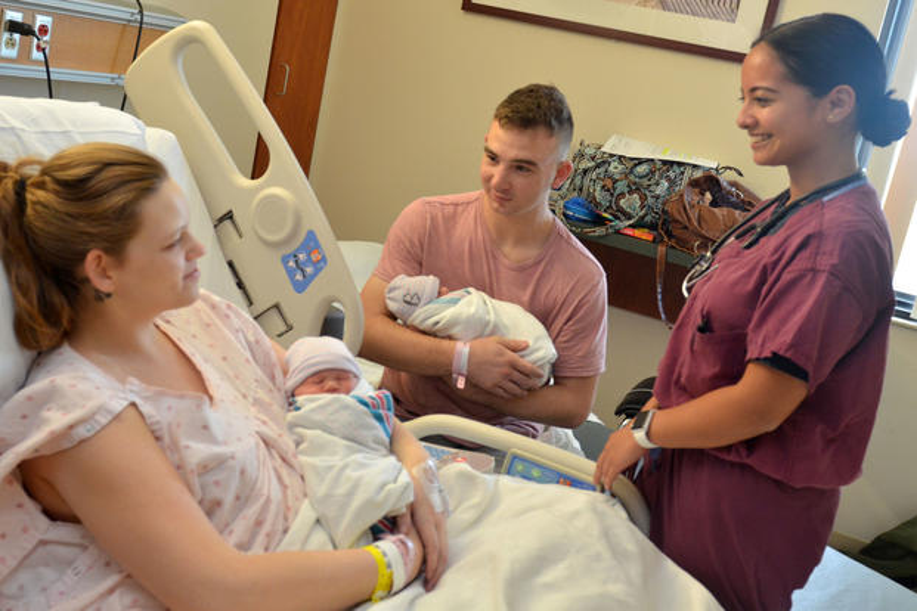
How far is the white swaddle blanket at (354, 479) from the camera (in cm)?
141.7
